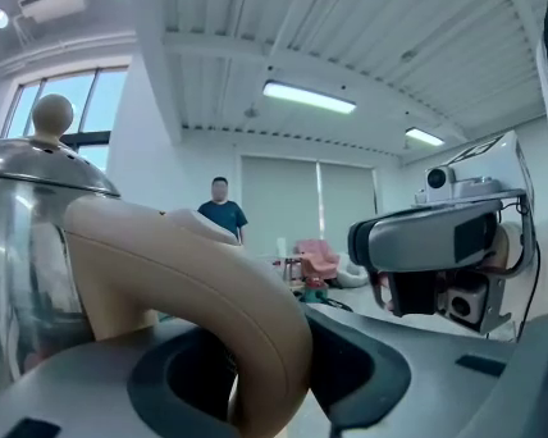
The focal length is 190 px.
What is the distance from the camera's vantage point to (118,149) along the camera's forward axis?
8.800 ft

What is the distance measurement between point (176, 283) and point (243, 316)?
2.7cm

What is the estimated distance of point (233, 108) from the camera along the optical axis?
271.9 cm

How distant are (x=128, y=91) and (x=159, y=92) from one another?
189.8 centimetres

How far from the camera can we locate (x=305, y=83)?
7.131 ft

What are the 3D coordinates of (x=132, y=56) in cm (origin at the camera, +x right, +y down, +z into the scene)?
(-281.1, -327.0, 256.6)

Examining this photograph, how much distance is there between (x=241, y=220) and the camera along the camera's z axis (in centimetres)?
235.0

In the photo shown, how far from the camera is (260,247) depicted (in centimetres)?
371.9

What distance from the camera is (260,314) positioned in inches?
2.65

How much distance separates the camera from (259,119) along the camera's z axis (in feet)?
10.19

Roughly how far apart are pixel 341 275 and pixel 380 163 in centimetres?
324.1

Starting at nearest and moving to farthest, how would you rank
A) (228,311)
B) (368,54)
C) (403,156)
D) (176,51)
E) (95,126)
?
(228,311) → (176,51) → (368,54) → (95,126) → (403,156)

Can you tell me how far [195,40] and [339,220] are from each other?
4.08 meters

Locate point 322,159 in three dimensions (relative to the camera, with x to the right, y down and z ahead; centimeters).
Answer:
(105.7, -129.0, 406.1)

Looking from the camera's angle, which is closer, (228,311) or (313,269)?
(228,311)

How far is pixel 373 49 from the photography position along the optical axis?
1591 millimetres

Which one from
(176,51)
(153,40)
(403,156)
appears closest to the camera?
(153,40)

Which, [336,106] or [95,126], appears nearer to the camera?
[336,106]

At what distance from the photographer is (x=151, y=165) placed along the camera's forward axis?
293.4 cm

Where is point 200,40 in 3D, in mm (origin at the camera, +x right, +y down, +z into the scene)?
(-670, -1690, 1330)

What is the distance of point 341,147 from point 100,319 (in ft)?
15.72

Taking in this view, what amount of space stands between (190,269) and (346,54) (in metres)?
2.63

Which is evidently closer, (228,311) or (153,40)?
(228,311)
